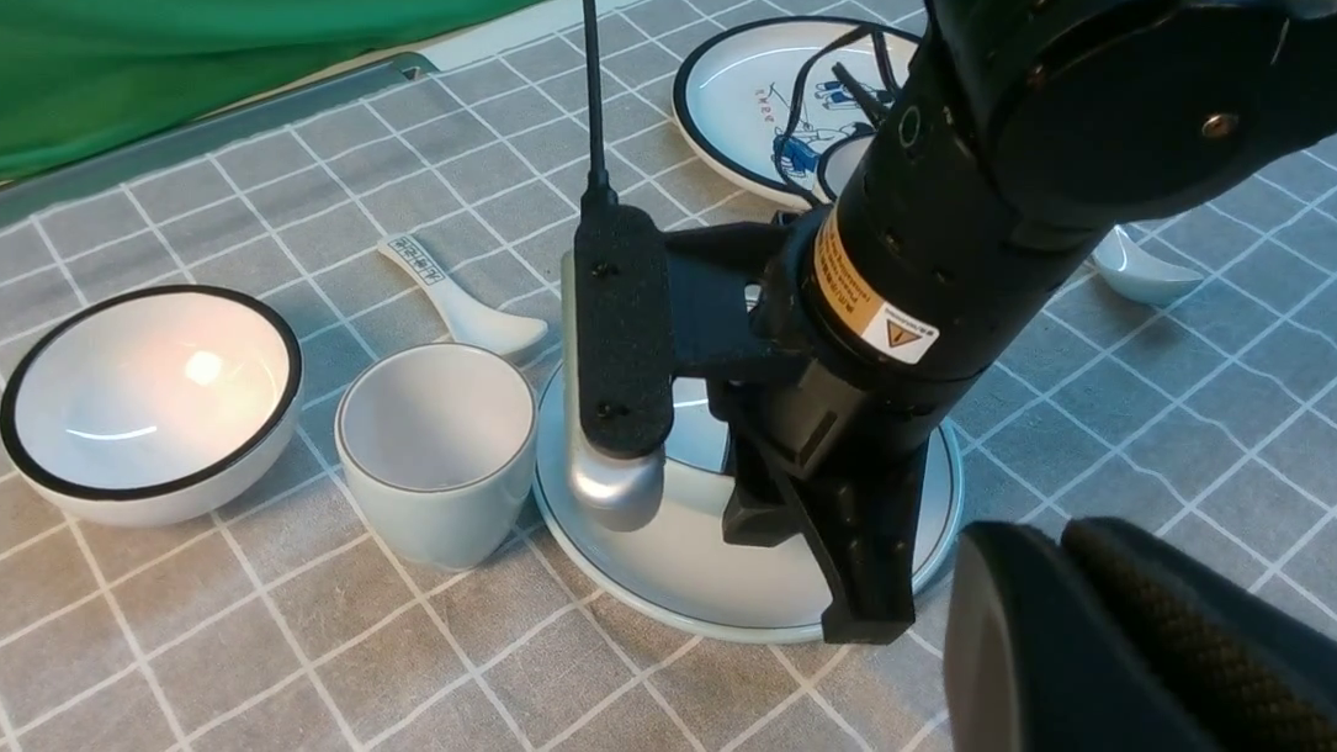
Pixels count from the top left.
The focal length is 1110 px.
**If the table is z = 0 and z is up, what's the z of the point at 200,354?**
3.4 centimetres

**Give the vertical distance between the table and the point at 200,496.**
4.2 centimetres

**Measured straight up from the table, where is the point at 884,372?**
17.5 centimetres

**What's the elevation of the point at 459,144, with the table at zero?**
0.0 centimetres

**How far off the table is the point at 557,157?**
0.0 centimetres

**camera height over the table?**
38.9 centimetres

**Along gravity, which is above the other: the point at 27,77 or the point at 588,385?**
the point at 588,385

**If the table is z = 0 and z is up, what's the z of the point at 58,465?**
4.3 centimetres

